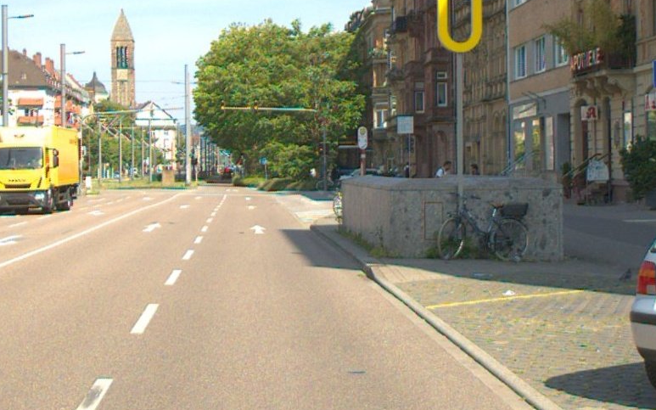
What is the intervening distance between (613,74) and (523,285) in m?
30.5

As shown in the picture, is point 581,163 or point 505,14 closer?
point 581,163

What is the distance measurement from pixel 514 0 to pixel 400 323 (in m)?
56.8

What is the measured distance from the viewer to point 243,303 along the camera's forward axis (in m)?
16.0

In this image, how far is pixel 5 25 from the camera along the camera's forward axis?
206 feet

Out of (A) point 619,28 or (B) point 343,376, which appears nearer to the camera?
(B) point 343,376

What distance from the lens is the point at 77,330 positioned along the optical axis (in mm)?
13075

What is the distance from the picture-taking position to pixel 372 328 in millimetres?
13510

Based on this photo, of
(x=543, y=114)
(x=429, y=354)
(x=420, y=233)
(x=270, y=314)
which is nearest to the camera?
(x=429, y=354)

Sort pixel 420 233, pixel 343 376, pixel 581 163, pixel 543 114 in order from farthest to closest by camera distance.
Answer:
pixel 543 114 → pixel 581 163 → pixel 420 233 → pixel 343 376

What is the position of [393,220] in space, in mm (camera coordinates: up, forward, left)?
(-252, 24097, -1145)

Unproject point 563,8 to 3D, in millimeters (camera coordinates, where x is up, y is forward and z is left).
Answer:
(7934, 58122, -9934)

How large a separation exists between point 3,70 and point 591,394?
56300mm

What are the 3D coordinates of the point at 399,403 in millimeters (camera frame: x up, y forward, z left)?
(-1269, 9284, -475)

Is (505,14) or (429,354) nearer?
(429,354)

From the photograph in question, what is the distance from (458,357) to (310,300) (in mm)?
5304

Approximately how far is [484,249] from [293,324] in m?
10.7

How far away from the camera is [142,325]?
1356 centimetres

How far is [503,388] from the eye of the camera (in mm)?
9814

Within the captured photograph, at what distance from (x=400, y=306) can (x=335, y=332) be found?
285 centimetres

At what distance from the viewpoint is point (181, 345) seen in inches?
479

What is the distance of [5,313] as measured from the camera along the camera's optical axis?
574 inches

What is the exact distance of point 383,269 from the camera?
68.7ft
